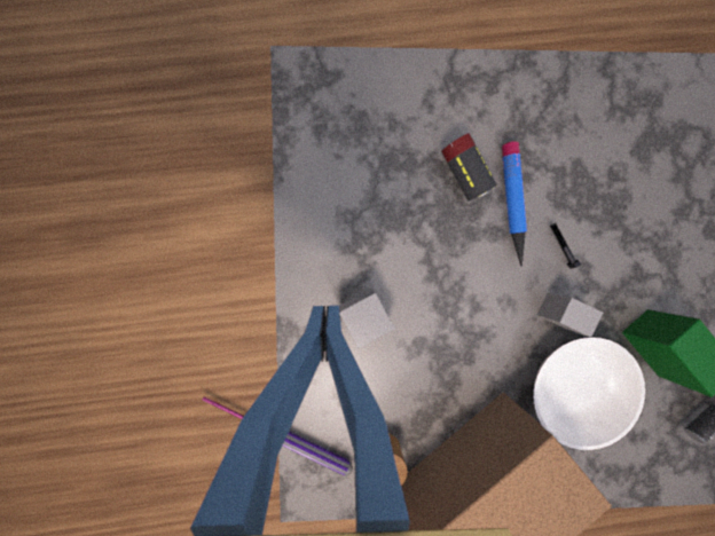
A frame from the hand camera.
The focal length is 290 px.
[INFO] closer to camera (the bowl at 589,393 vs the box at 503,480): The box.
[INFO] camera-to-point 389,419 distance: 11 inches.
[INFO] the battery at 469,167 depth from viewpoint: 9 inches.
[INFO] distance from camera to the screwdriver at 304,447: 10 inches.
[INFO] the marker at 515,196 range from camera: 10 inches.
